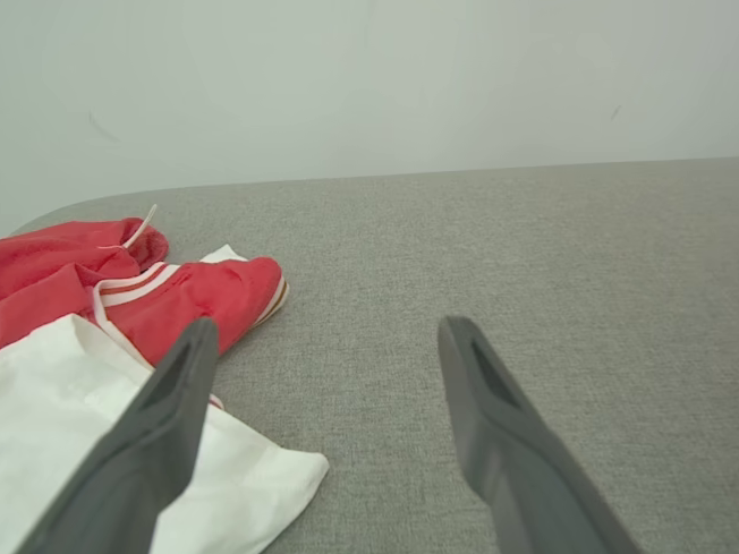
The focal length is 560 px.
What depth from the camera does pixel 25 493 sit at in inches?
6.68

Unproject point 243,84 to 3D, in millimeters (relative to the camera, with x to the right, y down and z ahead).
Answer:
(-141, -215, 617)

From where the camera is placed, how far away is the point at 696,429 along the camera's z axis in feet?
0.74

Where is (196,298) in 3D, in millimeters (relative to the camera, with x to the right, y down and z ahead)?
(-86, 11, 267)

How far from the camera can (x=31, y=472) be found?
6.85 inches

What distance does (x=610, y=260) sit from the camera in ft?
1.07

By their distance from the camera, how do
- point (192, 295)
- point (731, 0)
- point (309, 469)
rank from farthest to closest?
point (731, 0) > point (192, 295) > point (309, 469)

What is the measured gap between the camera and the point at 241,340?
0.916 ft

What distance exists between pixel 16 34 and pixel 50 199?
191mm

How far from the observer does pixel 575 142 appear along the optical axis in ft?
2.18

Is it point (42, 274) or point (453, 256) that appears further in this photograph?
point (453, 256)

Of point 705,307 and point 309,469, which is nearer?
point 309,469

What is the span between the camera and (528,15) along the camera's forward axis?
1.963ft

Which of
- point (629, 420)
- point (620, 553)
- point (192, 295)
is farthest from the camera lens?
point (192, 295)

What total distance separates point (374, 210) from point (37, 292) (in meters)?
0.24

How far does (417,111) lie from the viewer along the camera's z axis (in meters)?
0.64

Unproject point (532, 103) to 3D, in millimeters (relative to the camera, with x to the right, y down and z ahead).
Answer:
(180, -192, 641)

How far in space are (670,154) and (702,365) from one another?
500 mm

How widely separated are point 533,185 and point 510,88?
0.778ft

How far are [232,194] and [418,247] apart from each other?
192 mm

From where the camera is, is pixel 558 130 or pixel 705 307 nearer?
pixel 705 307

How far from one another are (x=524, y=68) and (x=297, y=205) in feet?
1.12

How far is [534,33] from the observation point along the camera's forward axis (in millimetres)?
607
